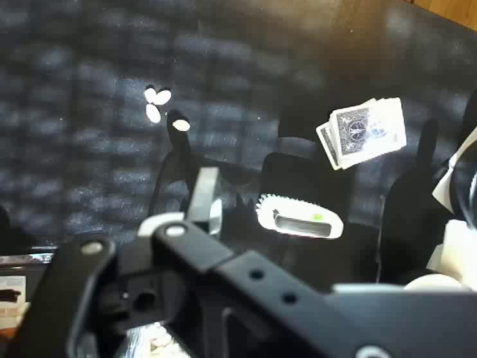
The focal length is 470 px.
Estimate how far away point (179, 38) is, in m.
0.556
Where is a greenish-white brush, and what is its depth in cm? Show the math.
Position in the image: (299, 216)
Opposite edges: (255, 209), (343, 227)
Apparent span = sqrt((343 - 255)**2 + (227 - 209)**2) = 90 px
Real span ~ 11.4 cm
Distance from the camera = focal length * real span / apparent span = 470 * 11.4 / 90 = 59.5 cm
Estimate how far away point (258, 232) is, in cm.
61.0
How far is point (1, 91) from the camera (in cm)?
53.1
